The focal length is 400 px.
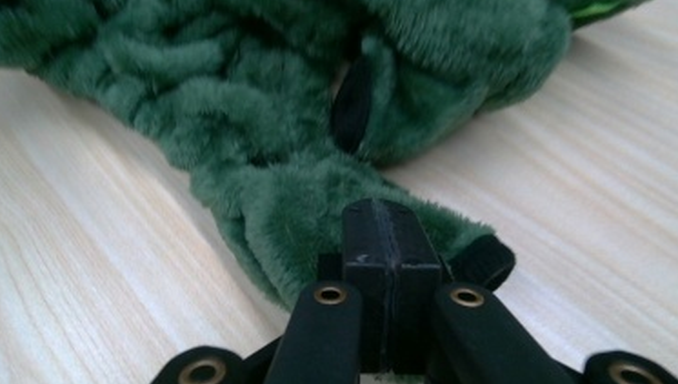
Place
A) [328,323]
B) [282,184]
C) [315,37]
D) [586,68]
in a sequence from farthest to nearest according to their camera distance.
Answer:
[586,68], [315,37], [282,184], [328,323]

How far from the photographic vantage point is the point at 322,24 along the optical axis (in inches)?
5.95

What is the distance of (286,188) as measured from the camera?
105 millimetres

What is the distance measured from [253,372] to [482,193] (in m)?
0.119

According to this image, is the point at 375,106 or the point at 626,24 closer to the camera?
the point at 375,106

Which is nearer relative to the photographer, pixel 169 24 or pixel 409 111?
pixel 409 111

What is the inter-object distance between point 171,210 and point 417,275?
0.363 ft

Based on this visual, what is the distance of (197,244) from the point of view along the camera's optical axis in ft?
0.473

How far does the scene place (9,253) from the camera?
143 mm

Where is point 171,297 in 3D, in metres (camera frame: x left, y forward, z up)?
(0.058, 0.134, -0.037)

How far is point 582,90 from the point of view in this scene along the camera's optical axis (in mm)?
180

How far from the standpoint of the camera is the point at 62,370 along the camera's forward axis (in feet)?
0.403

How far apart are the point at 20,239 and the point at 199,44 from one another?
10.1 centimetres

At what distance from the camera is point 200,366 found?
0.058 meters

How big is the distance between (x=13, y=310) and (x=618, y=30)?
0.945 feet

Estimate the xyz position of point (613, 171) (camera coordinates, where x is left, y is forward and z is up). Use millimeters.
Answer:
(-110, 158, 8)

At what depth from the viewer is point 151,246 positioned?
14.4 cm

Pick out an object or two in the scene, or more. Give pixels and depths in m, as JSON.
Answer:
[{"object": "plush", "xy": [315, 84], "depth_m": 0.158}]
